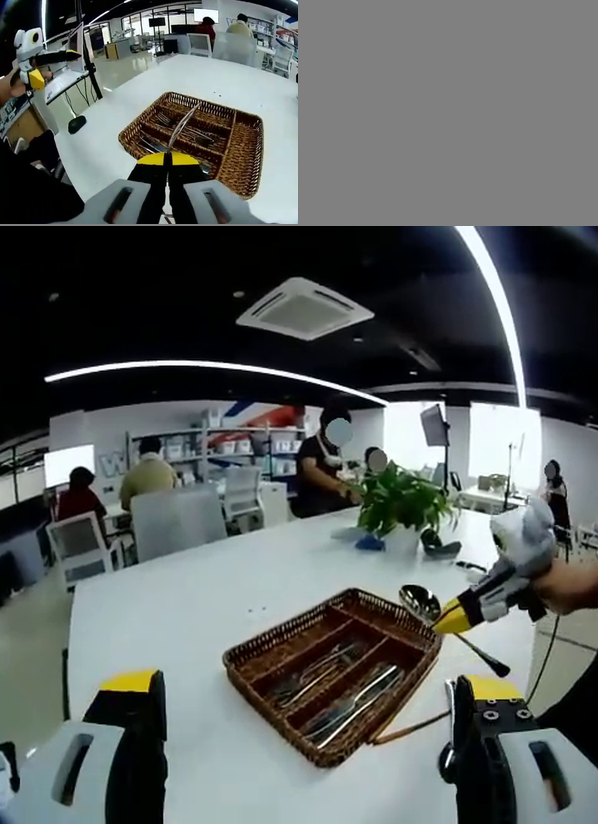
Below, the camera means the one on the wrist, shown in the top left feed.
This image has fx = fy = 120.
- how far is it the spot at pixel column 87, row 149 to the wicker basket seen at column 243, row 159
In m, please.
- The actual distance between the spot at pixel column 87, row 149 and the wicker basket seen at column 243, row 159 is close to 0.46 m.
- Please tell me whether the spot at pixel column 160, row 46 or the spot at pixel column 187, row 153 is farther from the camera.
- Looking at the spot at pixel column 160, row 46 and the spot at pixel column 187, row 153, the one further back is the spot at pixel column 160, row 46.
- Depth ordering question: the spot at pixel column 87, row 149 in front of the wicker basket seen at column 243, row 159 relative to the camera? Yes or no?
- no
